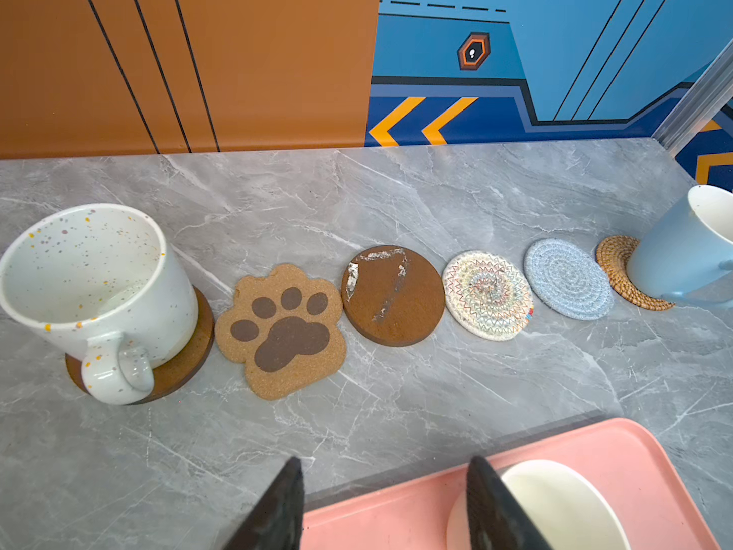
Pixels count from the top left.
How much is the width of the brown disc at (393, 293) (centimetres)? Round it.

11 centimetres

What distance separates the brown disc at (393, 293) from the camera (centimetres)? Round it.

35 centimetres

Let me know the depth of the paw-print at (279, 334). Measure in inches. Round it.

12 inches

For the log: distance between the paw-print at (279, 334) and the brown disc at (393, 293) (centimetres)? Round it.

12 centimetres

